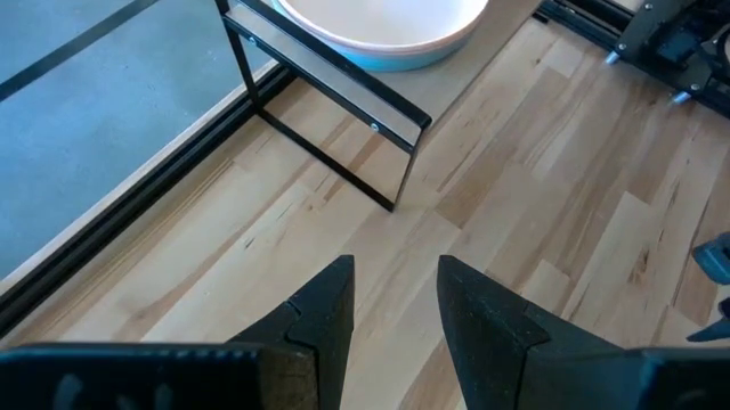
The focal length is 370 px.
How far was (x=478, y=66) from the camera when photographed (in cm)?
31.2

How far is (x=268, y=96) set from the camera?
450 mm

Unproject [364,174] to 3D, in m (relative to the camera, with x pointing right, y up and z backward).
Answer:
(-0.004, 0.038, -0.428)

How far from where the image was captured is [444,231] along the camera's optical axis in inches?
16.07

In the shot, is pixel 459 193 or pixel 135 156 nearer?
pixel 459 193

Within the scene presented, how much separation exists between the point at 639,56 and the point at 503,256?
372 mm

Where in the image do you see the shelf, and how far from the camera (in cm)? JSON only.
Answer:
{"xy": [333, 81], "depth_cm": 28.9}

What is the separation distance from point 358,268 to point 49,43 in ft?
6.08

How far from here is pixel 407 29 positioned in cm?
31.2

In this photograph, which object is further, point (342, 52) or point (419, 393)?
point (419, 393)

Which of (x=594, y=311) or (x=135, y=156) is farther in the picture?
(x=135, y=156)

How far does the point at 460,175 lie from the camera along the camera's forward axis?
0.44 metres

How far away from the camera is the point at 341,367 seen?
0.269 feet

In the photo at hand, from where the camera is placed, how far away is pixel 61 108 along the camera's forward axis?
1386 millimetres

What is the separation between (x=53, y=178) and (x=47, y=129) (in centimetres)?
21.7

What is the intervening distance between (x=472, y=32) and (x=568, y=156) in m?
0.24

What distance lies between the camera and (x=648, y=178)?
0.46 meters

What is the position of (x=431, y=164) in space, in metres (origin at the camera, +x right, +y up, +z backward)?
(0.076, 0.052, -0.440)
